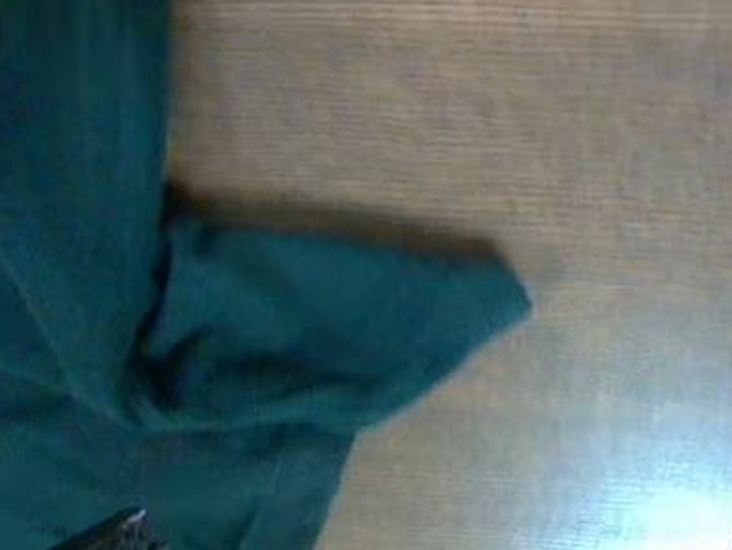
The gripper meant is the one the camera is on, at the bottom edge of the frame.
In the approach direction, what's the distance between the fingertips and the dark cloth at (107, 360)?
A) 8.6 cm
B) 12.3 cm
B
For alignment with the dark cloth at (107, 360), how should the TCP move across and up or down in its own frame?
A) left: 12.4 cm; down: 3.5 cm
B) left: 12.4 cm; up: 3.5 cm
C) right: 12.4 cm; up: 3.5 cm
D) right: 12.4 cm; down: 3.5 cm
A
